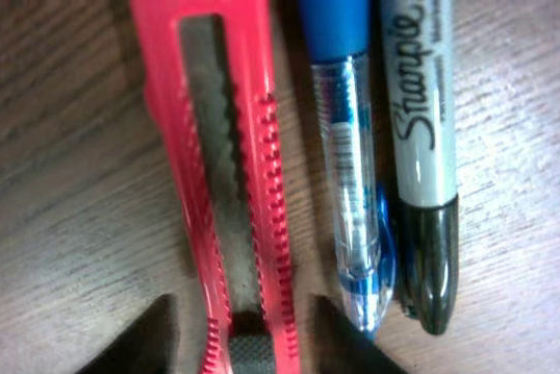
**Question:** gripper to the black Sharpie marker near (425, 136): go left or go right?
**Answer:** right

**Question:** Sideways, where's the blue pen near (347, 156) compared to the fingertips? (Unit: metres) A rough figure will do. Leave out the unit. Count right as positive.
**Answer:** 0.02

